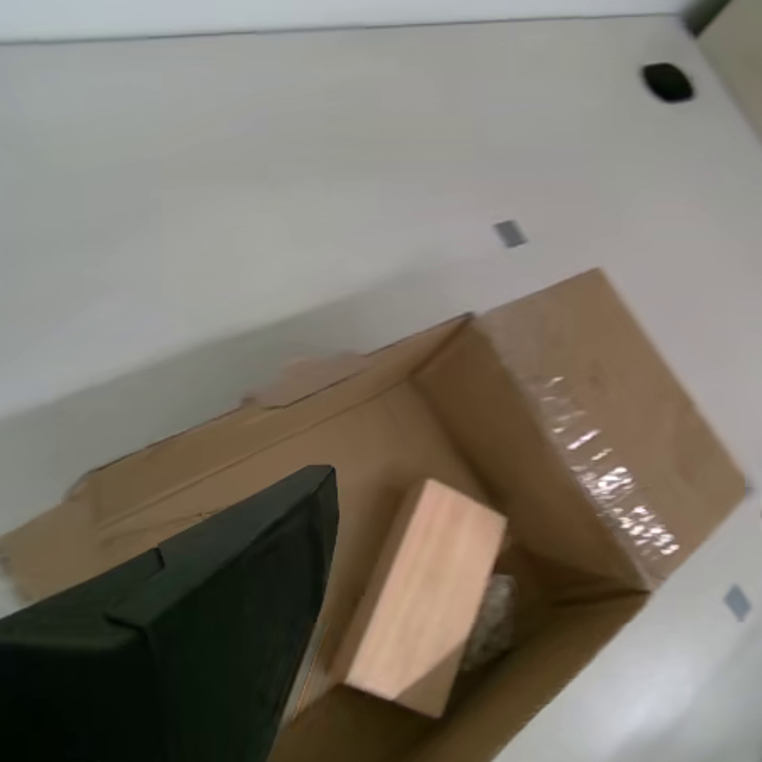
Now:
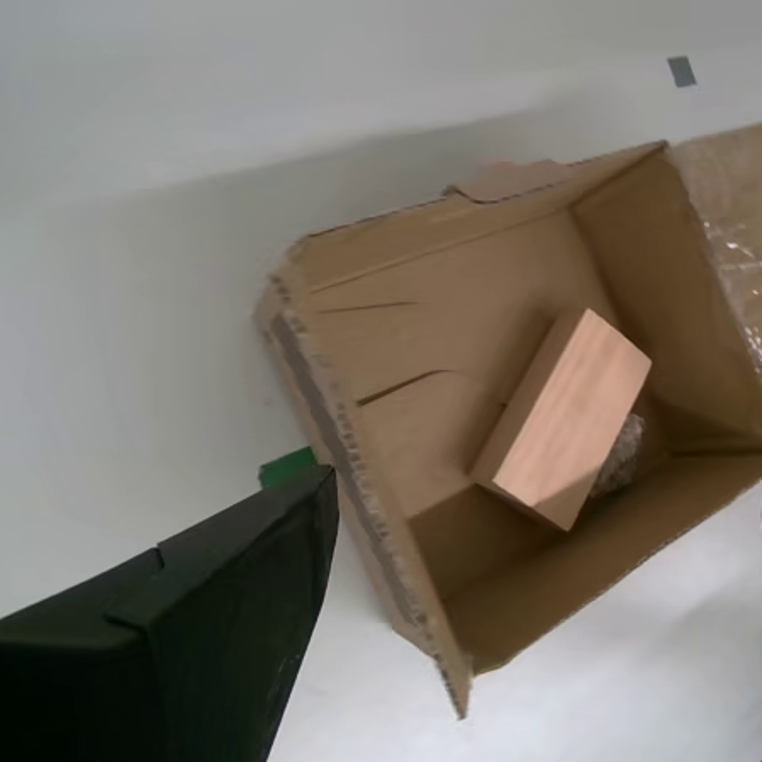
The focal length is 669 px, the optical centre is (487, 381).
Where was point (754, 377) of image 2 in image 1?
[598, 522]
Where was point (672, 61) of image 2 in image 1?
[499, 226]
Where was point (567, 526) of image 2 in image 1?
[438, 712]
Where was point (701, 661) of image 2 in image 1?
out of view
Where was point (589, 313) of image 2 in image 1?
[431, 483]
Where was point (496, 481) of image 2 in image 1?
[350, 679]
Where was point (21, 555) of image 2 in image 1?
out of view
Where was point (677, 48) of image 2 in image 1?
[503, 212]
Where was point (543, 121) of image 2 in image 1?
[375, 301]
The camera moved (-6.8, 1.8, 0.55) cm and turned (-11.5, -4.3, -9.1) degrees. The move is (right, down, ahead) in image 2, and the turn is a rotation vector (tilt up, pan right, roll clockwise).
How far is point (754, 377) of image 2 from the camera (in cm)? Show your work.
In image 1: (598, 522)
Lens distortion: small
Without the rotation = (598, 522) rotated by (11.5, 4.3, 9.1) degrees = (634, 407)
Parallax in x = 634 - 754 = -120 px
Pixels from centre = 634 - 487 = 147 px
Depth = (focal length * move right - pixels from centre * move ahead) / parallax = (669 * (-6.8) - 147 * 0.55) / (-120) = (-4549.2 - 80.85) / (-120) = -4630.05 / (-120) = 38.6 cm
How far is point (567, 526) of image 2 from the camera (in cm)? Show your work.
In image 1: (438, 712)
Lens distortion: small
Without the rotation = (438, 712) rotated by (11.5, 4.3, 9.1) degrees = (452, 550)
Parallax in x = 452 - 567 = -115 px
Pixels from centre = 452 - 487 = -35 px
Depth = (focal length * move right - pixels from centre * move ahead) / parallax = (669 * (-6.8) - (-35) * 0.55) / (-115) = (-4549.2 - (-19.25)) / (-115) = -4529.95 / (-115) = 39.4 cm
